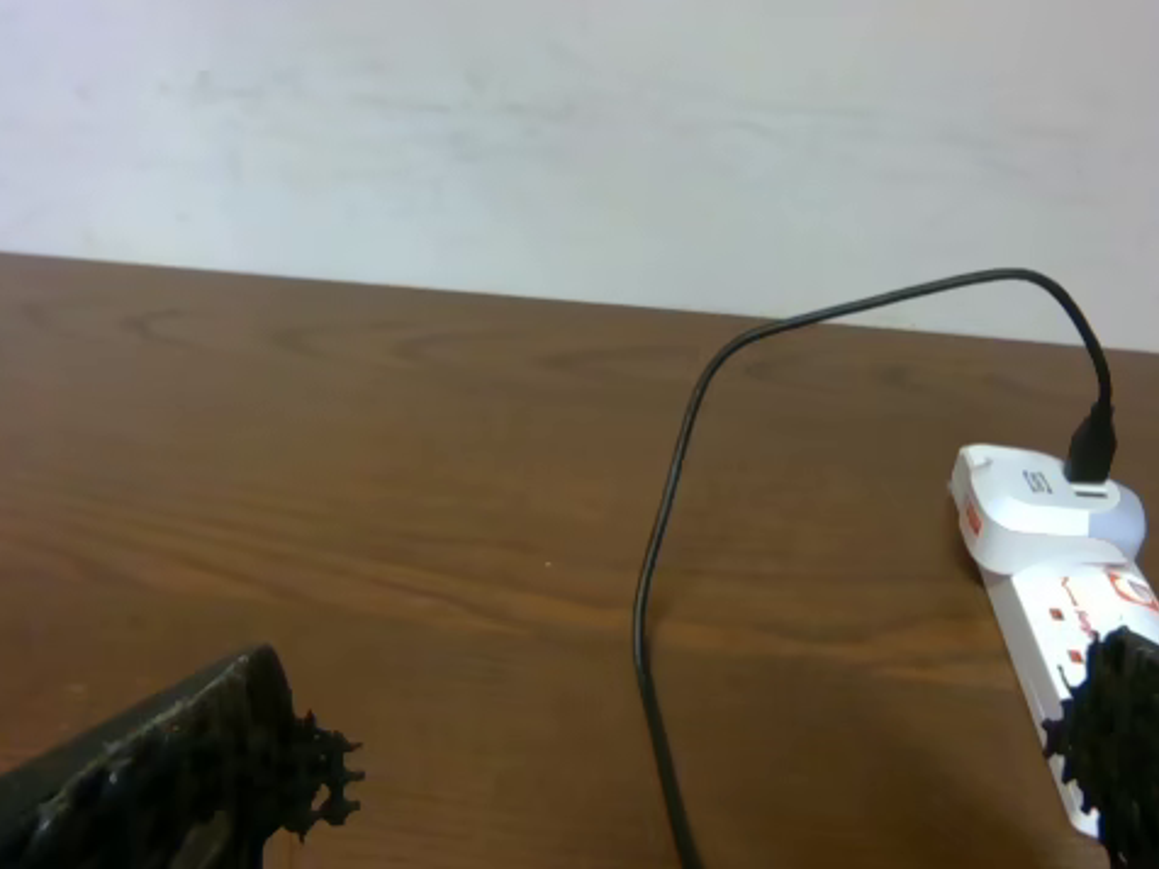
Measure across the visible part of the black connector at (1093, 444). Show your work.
Actual size ≈ 3.6 cm
Edge pixels: (1082, 483), (1106, 403)
Apparent size = √((1106 − 1082)² + (483 − 403)²) = 84 px
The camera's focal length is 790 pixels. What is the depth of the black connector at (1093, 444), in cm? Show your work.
Depth = focal length × actual size ÷ apparent size = 790 × 3.6 ÷ 84 = 33.9 cm
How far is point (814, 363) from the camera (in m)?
0.545
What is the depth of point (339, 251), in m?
0.627
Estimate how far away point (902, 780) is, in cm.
27.4
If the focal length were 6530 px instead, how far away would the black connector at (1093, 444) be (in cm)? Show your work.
Depth = focal length × actual size ÷ apparent size = 6530 × 3.6 ÷ 84 = 279.9 cm
